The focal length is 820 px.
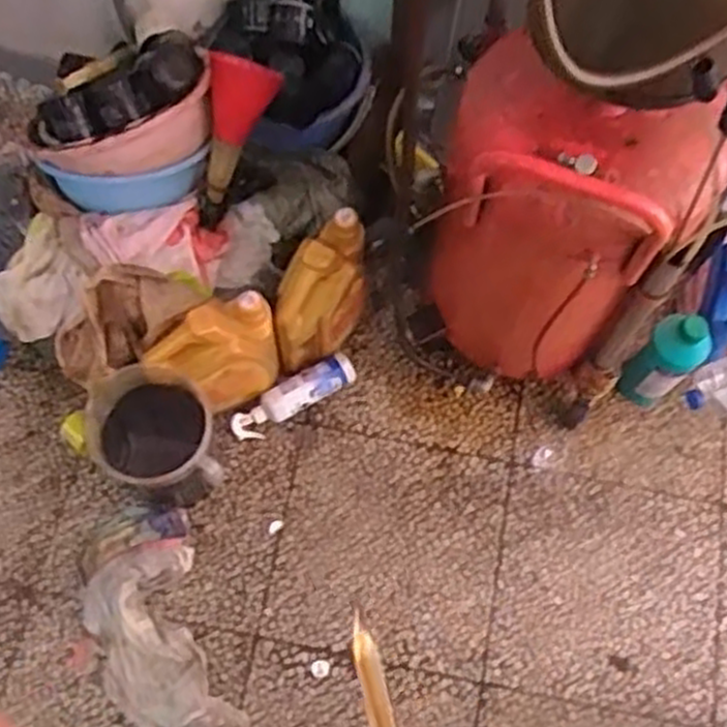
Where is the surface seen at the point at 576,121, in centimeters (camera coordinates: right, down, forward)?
(26.6, -30.2, 103.4)

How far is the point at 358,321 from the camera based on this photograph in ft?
5.213

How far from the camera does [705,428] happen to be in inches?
60.33

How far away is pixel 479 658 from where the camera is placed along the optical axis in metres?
1.373

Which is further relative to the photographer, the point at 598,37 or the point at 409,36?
the point at 409,36

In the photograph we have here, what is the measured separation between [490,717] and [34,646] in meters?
0.762

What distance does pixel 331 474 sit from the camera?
4.831 ft

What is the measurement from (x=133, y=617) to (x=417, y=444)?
0.571m

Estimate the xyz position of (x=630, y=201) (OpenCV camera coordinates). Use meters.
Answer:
(0.311, -0.189, 0.962)

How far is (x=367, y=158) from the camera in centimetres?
156.8

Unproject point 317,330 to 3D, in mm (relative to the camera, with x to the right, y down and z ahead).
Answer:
(-78, -57, 1419)

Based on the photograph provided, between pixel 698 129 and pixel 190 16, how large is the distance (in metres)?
0.880

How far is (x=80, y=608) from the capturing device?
1.348 metres

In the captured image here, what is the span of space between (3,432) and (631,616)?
3.782ft

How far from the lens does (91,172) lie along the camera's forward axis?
1.271 metres

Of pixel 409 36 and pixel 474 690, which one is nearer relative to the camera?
pixel 474 690

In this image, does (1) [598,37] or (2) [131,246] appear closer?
(1) [598,37]

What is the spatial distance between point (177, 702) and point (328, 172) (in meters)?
0.923

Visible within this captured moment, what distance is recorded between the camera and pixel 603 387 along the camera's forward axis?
1.415 metres

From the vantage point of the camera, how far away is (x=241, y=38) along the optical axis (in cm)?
141.7

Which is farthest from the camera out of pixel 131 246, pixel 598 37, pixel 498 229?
pixel 131 246

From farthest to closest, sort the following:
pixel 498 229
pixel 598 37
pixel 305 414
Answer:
pixel 305 414 > pixel 498 229 > pixel 598 37

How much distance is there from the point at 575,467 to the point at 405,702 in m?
0.511
